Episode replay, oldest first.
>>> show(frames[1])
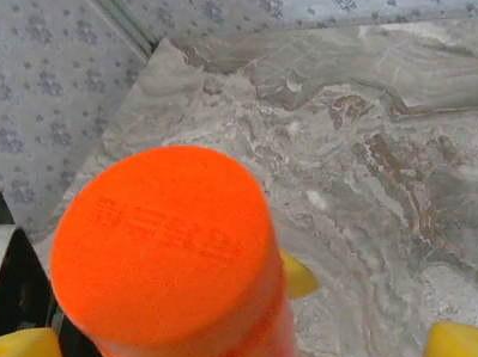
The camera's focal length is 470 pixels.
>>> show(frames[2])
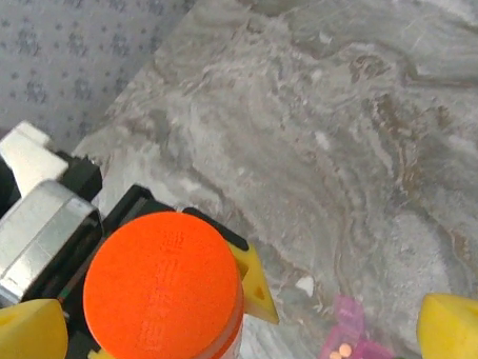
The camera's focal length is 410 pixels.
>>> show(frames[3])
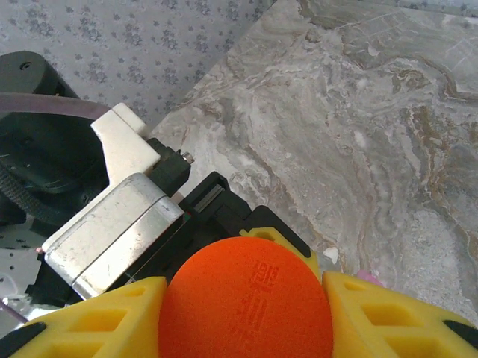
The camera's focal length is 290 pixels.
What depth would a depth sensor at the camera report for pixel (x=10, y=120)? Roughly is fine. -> 13 cm
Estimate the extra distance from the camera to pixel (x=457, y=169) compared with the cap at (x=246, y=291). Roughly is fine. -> 28 cm
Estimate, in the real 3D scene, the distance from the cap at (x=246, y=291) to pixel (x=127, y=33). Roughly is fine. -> 71 cm
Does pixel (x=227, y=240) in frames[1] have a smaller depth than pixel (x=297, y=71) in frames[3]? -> Yes
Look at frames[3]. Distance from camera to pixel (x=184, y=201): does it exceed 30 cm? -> No
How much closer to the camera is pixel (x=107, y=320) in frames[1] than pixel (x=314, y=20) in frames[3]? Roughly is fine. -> 53 cm
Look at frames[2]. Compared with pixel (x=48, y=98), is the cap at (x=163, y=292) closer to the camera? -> Yes
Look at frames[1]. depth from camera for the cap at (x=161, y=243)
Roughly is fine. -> 10 cm
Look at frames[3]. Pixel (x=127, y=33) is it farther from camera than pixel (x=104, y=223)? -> Yes
